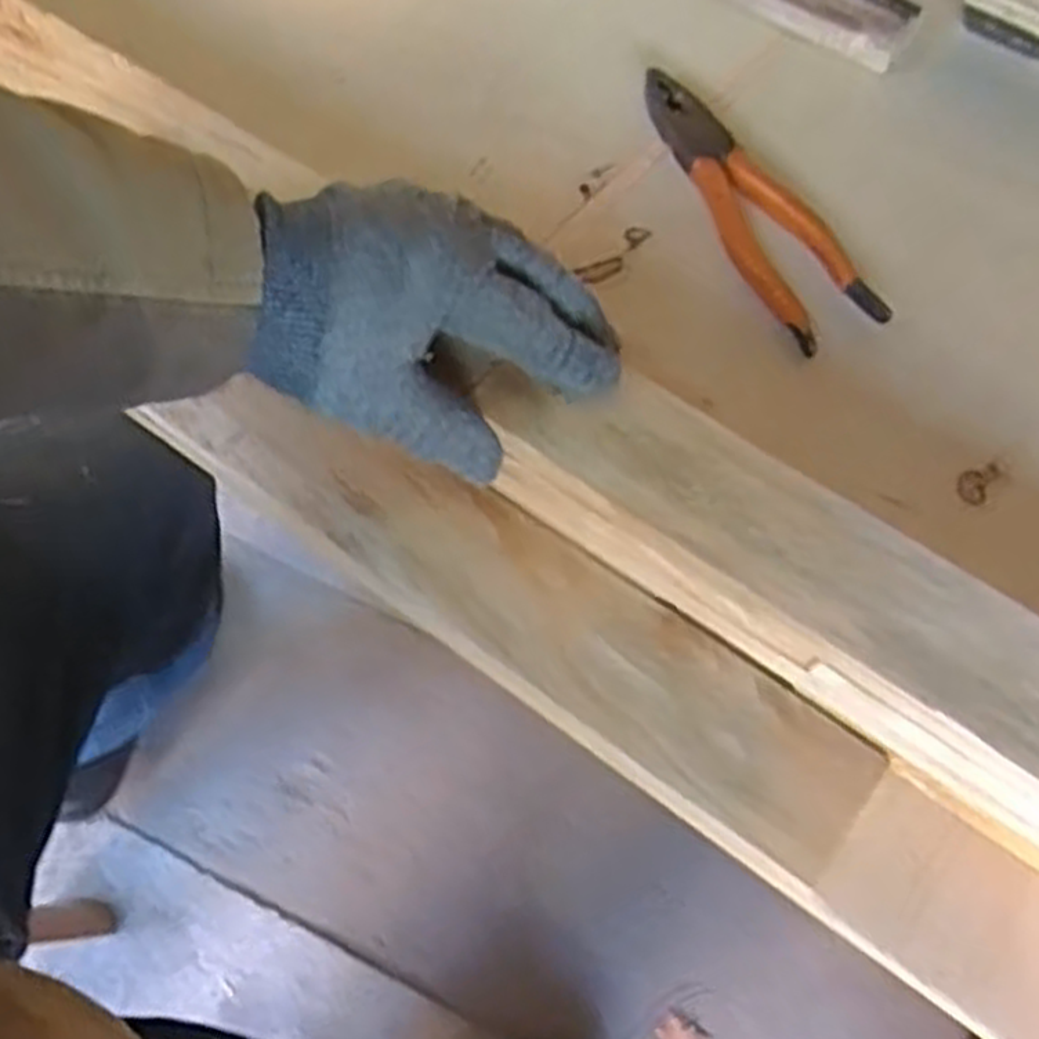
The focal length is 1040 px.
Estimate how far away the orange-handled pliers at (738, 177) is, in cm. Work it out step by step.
Opposite edges: (681, 84), (871, 319)
True span across the view ~ 15.7 cm
Span in the image = sqrt((871 - 681)**2 + (319 - 84)**2) = 302 px
Depth = focal length * true span / span in the image = 1040 * 15.7 / 302 = 54.1 cm
